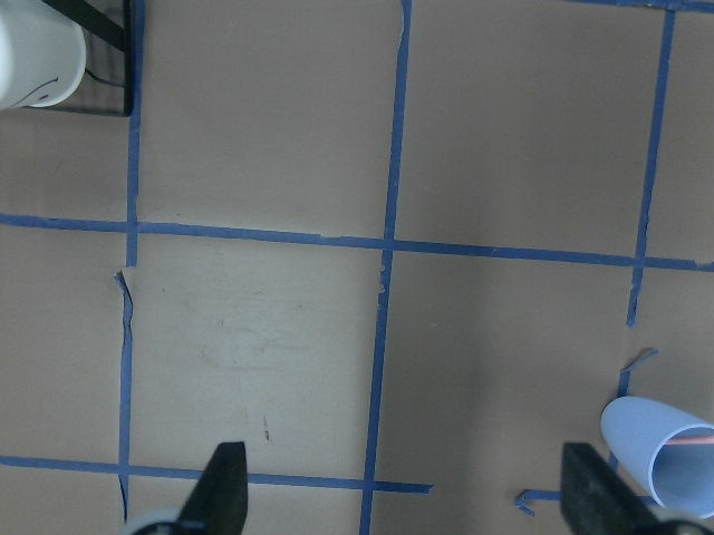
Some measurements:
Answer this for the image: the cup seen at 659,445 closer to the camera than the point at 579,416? yes
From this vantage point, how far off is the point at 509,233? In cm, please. 48.9 cm
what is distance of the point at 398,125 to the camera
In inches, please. 18.8 in
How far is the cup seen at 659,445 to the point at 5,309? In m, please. 0.589 m
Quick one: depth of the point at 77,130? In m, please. 0.474 m
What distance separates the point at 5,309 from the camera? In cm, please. 48.9 cm
